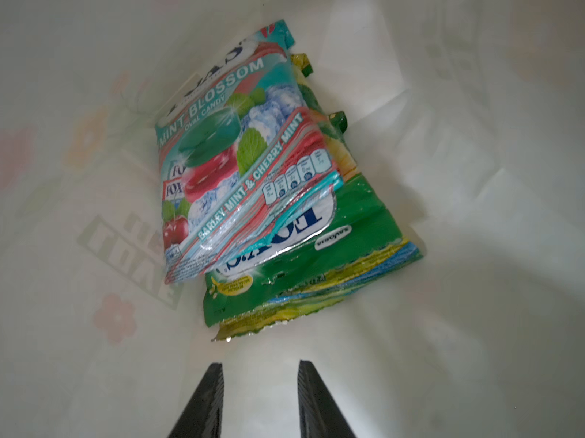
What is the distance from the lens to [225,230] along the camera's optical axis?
0.17 metres

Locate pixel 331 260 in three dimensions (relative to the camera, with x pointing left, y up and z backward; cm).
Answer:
(-2.2, -2.5, -15.5)

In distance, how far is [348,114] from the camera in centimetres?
23.4

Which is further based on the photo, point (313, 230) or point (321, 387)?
point (313, 230)

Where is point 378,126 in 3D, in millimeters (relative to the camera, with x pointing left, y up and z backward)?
(-68, 70, -221)

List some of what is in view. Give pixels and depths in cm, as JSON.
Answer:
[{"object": "dark green packet", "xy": [319, 257], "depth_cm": 15.8}, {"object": "mint packet", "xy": [236, 152], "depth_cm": 17.2}, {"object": "yellow packet", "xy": [263, 322], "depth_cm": 16.4}]

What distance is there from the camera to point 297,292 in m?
0.16

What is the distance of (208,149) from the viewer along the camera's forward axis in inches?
7.16

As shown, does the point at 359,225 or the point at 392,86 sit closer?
the point at 359,225

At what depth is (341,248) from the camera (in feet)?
0.51

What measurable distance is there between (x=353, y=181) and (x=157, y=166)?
0.574 feet

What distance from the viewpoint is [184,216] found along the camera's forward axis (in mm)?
176

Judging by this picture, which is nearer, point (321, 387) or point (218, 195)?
point (321, 387)

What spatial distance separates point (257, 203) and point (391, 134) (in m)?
0.13

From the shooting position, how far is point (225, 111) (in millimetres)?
183

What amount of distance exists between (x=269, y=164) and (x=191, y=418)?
0.13m

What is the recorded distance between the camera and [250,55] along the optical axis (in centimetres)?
19.3

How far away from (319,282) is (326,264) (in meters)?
0.01
